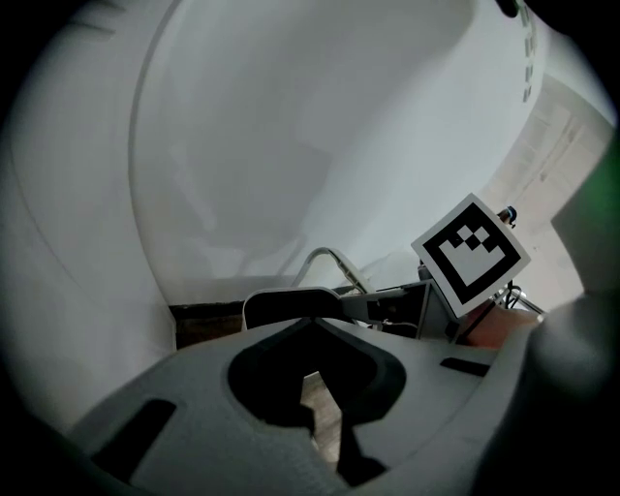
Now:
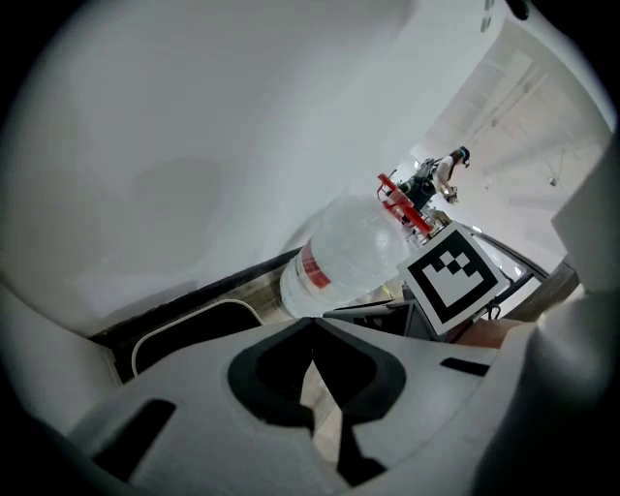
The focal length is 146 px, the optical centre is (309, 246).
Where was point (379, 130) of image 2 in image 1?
[435, 204]
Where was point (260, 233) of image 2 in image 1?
[337, 268]
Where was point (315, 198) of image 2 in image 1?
[380, 249]
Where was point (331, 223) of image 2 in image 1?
[389, 271]
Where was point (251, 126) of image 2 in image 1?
[368, 207]
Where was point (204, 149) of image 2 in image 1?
[343, 216]
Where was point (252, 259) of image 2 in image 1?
[320, 285]
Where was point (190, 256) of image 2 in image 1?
[293, 271]
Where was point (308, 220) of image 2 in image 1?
[368, 264]
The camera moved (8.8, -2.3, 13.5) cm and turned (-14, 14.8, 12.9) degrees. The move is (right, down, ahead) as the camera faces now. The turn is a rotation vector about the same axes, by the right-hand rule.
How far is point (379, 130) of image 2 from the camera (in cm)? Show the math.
In image 1: (435, 204)
Lens distortion: too large to triangulate
Estimated depth ≈ 31.1 cm
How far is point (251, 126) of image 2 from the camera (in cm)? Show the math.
In image 1: (368, 207)
Lens distortion: too large to triangulate
Estimated depth ≈ 13.7 cm
